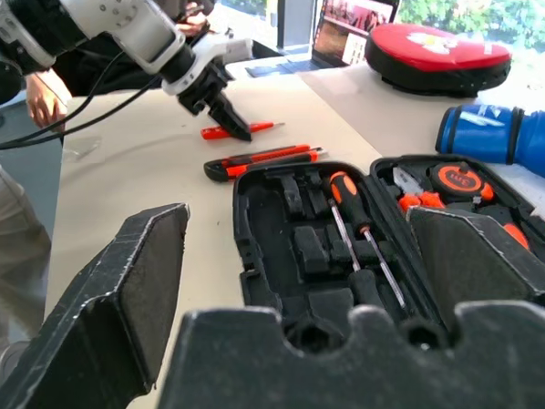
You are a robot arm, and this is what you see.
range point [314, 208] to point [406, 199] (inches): 3
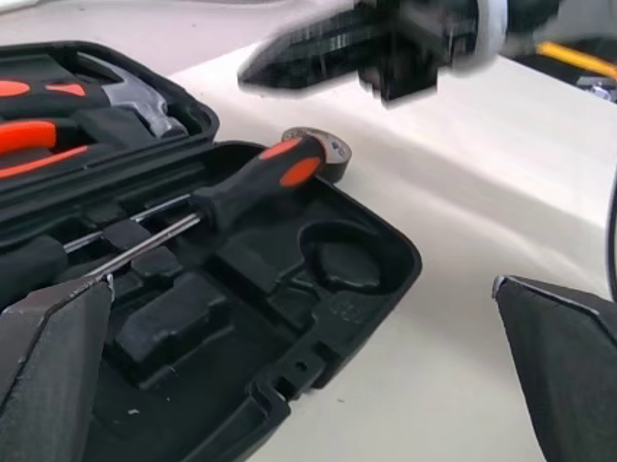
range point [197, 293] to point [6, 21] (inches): 12
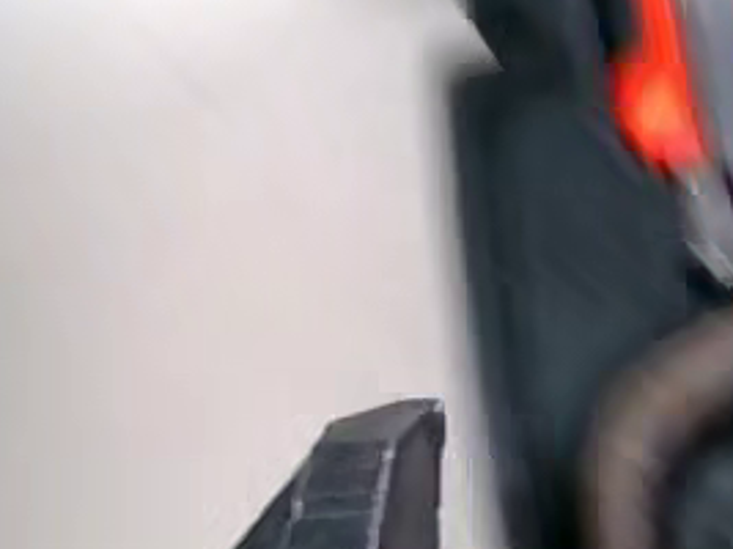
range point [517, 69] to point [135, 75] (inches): 3
